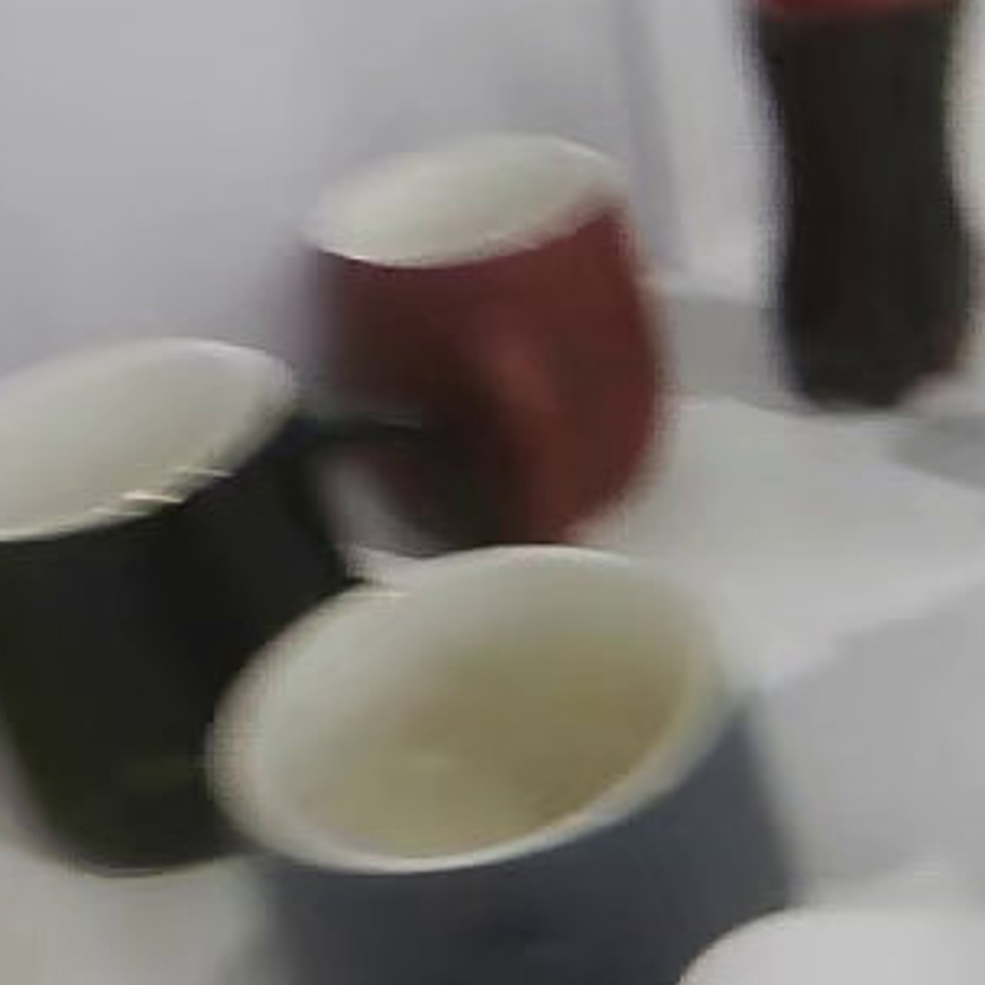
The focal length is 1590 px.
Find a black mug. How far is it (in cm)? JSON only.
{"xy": [115, 513], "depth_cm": 30.7}
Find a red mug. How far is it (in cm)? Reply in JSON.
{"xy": [481, 273], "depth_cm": 38.0}
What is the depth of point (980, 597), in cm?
37.7
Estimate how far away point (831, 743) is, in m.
0.346
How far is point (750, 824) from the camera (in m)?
0.244
